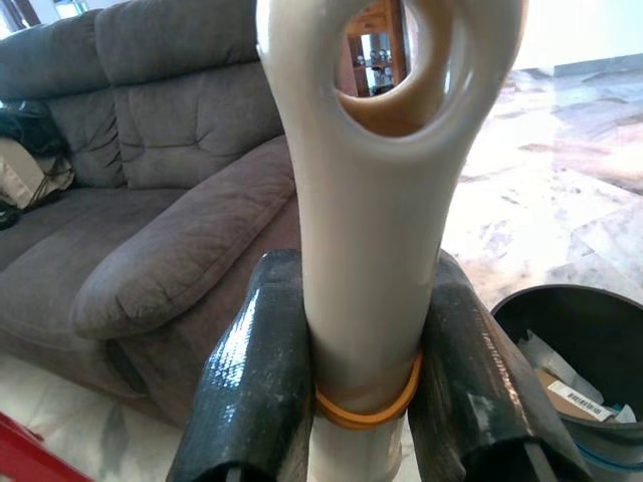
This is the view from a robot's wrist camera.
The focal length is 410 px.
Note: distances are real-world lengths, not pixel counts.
distance from the spot at 600,252 to the spot at 505,31: 140.9 cm.
estimated depth of the spot at 204,265: 68.3 cm.
distance camera to the spot at 393,320: 6.0 cm.
